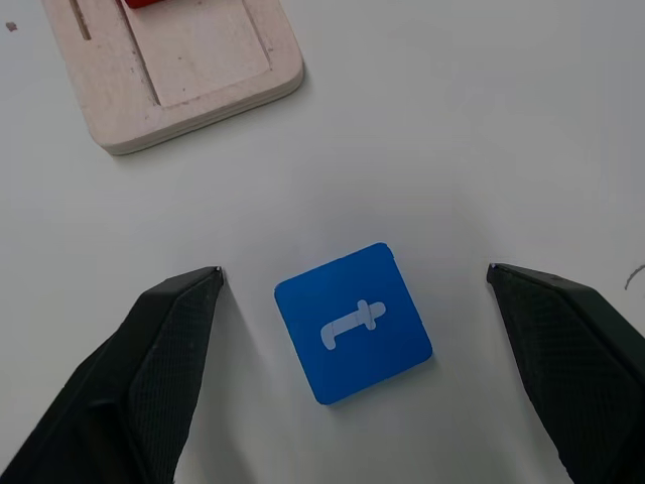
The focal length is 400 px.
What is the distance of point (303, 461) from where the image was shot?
4.04 inches

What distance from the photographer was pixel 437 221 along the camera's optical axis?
12.1 centimetres

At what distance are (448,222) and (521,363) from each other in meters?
0.046

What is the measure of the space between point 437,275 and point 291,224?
4.5cm

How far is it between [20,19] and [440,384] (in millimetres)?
163

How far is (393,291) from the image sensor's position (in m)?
0.099

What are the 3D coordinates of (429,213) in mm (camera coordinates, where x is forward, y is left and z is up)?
(122, -35, 7)

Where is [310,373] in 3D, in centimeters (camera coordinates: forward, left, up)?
(9.4, 0.0, -3.2)

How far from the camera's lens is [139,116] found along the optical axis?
0.395ft

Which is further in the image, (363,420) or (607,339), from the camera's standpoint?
(363,420)

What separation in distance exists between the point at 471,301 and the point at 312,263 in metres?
0.047

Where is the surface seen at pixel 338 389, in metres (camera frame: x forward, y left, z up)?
(0.094, -0.006, -0.036)

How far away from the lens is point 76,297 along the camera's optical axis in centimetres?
11.3

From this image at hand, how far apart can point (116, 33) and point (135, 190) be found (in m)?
0.049

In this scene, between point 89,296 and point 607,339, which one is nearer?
point 607,339

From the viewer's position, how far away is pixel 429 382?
0.109 metres

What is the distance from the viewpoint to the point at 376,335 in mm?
97

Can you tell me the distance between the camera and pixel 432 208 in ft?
0.400

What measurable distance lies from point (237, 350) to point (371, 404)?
39 millimetres

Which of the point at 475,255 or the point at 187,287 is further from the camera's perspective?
the point at 475,255

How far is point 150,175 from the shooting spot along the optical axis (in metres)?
0.120
